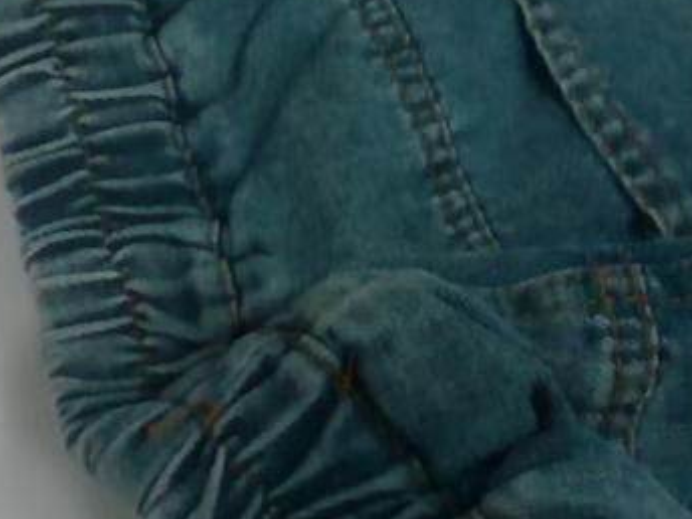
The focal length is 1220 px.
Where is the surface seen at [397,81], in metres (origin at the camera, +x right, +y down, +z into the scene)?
(0.012, -0.042, 0.290)

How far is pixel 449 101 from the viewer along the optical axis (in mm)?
291

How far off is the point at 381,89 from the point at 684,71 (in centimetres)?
7.5

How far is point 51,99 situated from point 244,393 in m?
0.086

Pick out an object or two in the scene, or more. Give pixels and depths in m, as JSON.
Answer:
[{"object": "elastic waistband", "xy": [105, 210], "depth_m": 0.273}]

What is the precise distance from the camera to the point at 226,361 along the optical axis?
0.254m

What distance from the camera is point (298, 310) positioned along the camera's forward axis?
0.858 ft

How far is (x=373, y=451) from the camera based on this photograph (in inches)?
9.32

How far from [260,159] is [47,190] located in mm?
49

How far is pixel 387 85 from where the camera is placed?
28.9 cm

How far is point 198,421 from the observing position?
245 millimetres

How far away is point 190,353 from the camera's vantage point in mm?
260

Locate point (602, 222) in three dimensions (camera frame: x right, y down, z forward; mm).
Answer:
(59, -9, 285)

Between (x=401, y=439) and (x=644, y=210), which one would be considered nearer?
(x=401, y=439)

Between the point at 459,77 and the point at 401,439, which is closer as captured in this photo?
the point at 401,439

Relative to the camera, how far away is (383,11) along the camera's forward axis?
0.973 feet

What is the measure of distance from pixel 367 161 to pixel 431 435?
72 mm

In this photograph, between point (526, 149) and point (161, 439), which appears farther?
point (526, 149)
